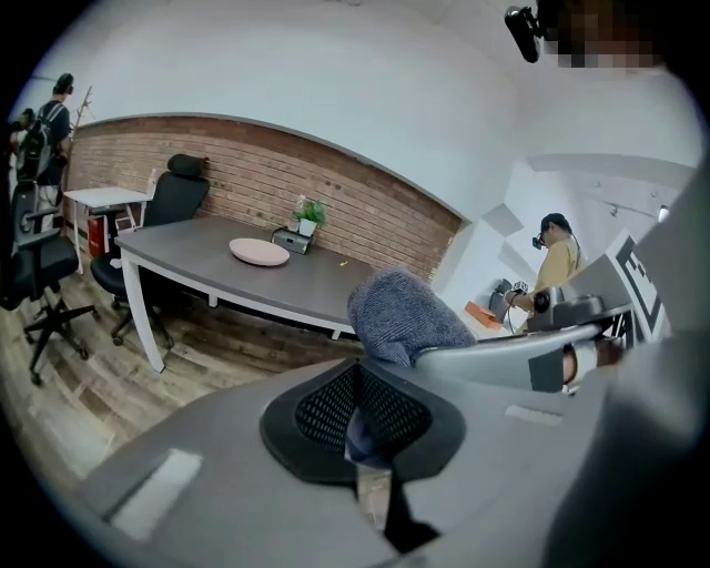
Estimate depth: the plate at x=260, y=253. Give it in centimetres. 65.6 cm.
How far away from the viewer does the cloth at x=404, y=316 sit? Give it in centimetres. 9.7 cm.
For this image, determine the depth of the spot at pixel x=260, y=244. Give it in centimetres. 70.4 cm.
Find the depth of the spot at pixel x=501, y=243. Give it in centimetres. 122.2 cm.
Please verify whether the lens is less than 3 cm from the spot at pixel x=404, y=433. No.
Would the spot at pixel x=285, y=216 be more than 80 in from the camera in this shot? No.
